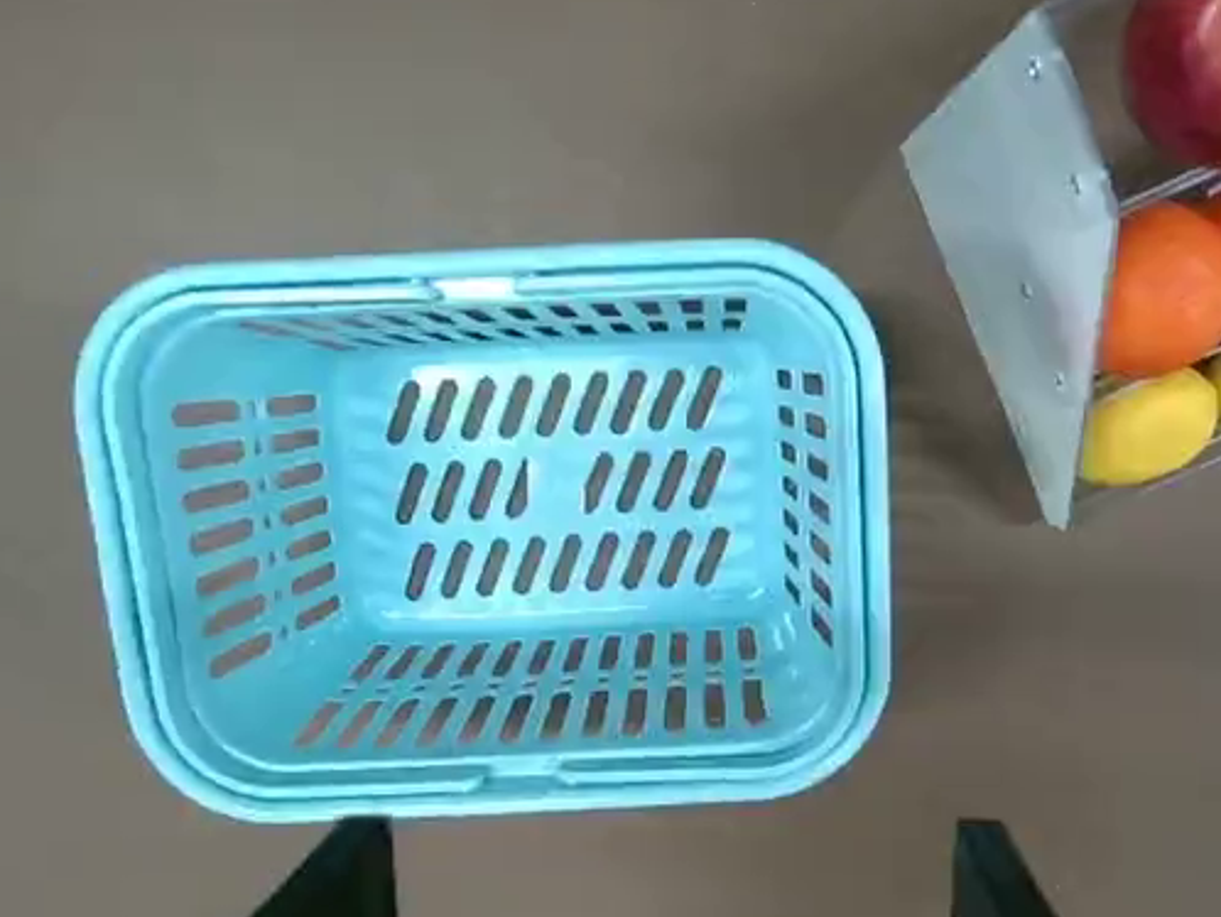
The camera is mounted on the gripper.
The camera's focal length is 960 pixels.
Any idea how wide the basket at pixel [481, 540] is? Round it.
I'd estimate 13 inches.
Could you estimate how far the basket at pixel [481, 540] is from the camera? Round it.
I'd say 22 inches.
